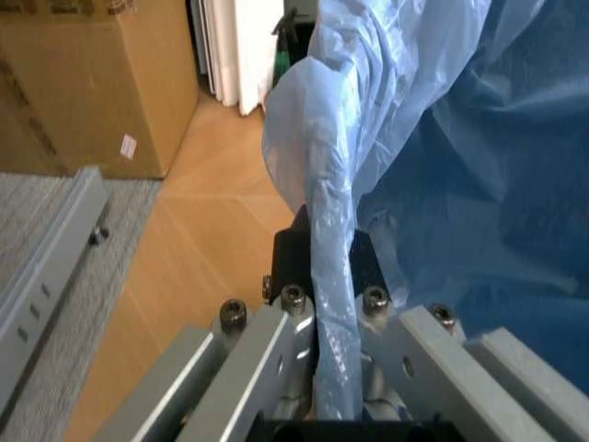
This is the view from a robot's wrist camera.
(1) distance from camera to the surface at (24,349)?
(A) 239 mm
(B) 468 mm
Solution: B
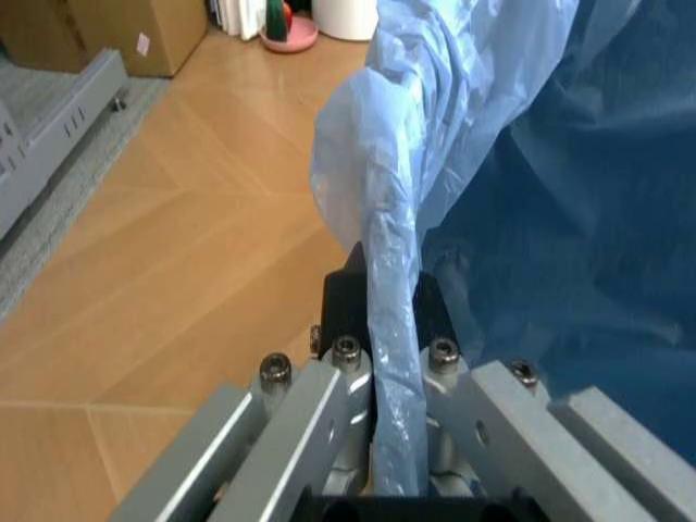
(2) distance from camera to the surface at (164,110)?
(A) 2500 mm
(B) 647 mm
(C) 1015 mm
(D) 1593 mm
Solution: C
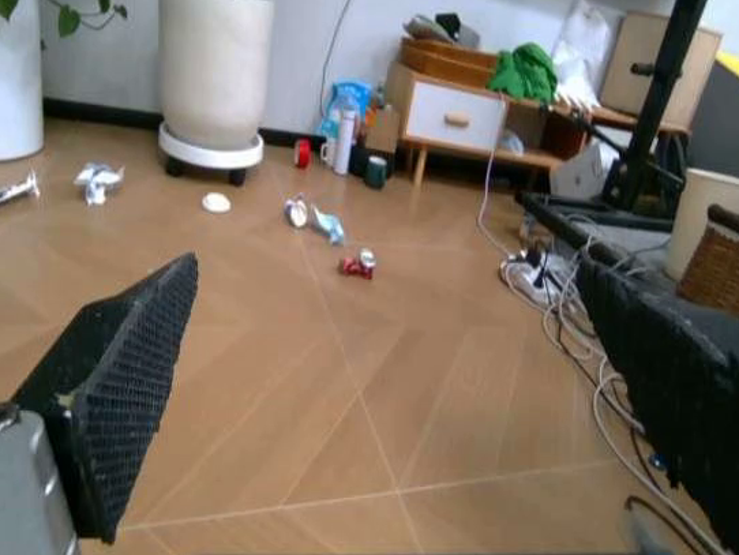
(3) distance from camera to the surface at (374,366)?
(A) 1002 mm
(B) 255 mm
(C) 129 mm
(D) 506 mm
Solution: A
